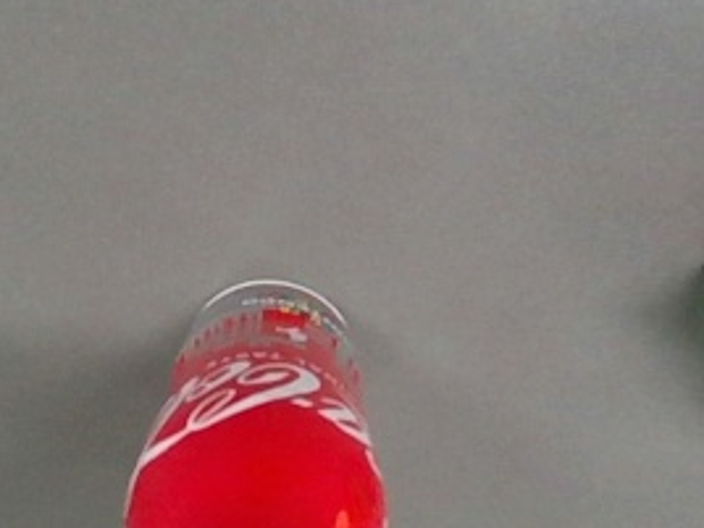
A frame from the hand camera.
1. distance from camera to the coke bottle at column 253, row 492 in mm? Tell me briefly.
166 mm.
2. How much distance lies between the point at column 650, row 379 and the coke bottle at column 253, row 492, point to point in mm? Tell me briefly.
Around 186 mm, point to point.
3. Distance of the point at column 594, row 295 relative to the point at column 697, row 72 in mm? Tell me briefly.
Somewhere around 71 mm.
4. In the actual world, the point at column 647, row 98 is how far from the point at column 156, row 298 in mm? Tell me briefly.
155 mm or so.
5. Please report the distance between the lens and the point at column 471, row 497. Use mm. Answer in a sentence.
It's roughly 320 mm from the lens.
6. Tell me how far into the scene the point at column 156, row 298 sits, measured from the camera. Use mm. Tell me briefly.
298 mm.
